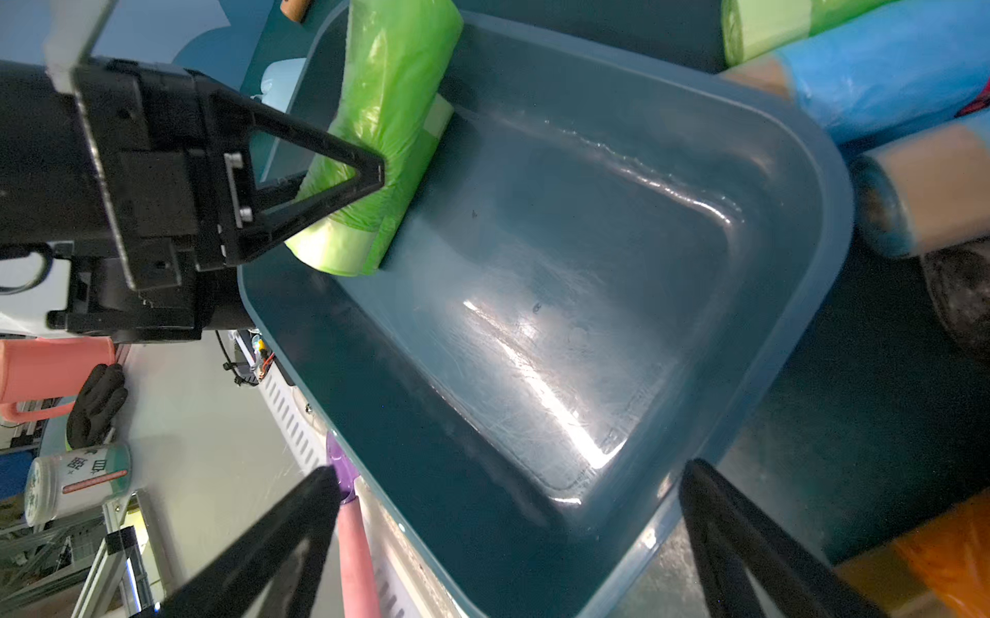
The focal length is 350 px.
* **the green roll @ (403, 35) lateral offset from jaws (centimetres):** left 4.9
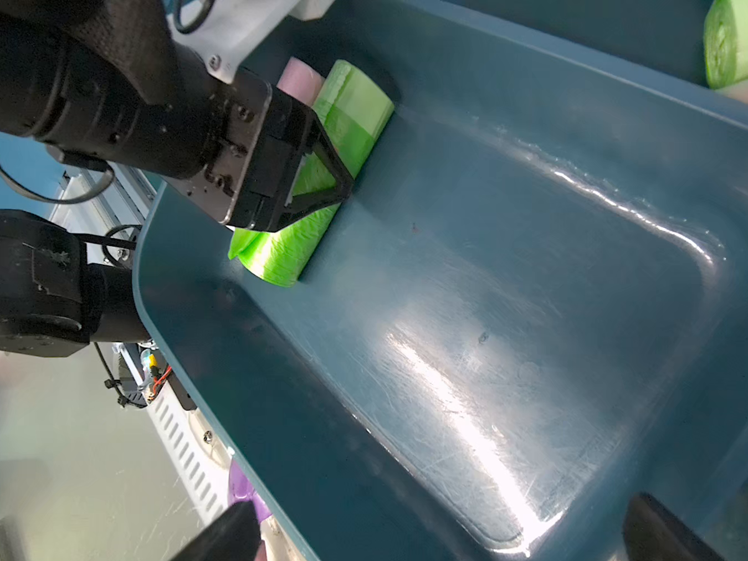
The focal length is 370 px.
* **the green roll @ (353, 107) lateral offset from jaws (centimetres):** left 5.3
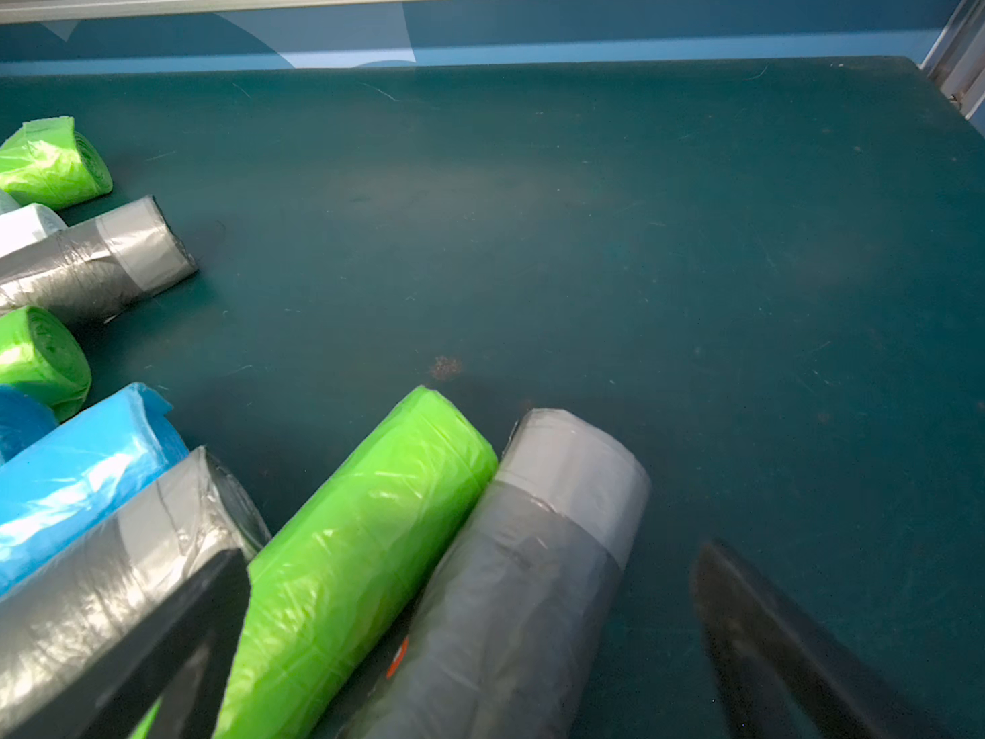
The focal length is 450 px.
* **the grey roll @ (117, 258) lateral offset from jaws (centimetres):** left 17.8
